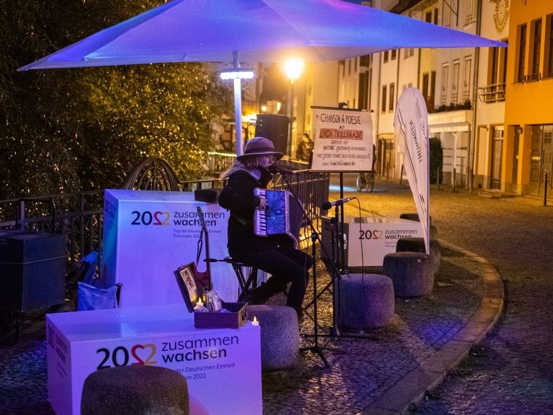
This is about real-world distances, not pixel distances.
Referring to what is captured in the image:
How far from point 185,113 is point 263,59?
4.41 meters

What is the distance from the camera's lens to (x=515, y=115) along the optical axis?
32.5 metres

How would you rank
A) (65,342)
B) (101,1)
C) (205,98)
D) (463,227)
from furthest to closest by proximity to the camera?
(463,227) → (205,98) → (101,1) → (65,342)

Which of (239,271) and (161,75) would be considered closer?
(239,271)

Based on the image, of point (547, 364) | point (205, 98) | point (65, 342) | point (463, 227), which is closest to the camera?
point (65, 342)

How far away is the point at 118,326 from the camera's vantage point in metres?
4.89

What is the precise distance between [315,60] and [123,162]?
4263mm

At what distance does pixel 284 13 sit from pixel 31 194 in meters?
3.87

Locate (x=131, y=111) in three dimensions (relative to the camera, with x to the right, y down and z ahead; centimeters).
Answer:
(-209, -138, 1255)

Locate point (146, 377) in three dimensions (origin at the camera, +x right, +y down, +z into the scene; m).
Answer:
(-0.63, 0.82, 4.18)

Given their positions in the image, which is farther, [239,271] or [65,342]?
[239,271]

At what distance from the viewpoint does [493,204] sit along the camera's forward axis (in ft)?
87.4

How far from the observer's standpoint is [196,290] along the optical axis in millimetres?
5334

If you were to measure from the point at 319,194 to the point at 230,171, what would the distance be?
8.24 metres

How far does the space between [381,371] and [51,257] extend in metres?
2.73

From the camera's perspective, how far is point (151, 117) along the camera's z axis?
12.6m

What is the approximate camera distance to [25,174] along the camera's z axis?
932cm

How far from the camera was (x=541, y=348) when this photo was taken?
731 centimetres

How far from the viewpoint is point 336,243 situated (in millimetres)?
7604

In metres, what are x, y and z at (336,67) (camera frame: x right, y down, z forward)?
(4.73, -11.08, 69.34)

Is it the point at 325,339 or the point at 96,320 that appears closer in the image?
the point at 96,320

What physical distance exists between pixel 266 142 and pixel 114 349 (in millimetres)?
2686

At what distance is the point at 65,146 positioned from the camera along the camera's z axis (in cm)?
1046
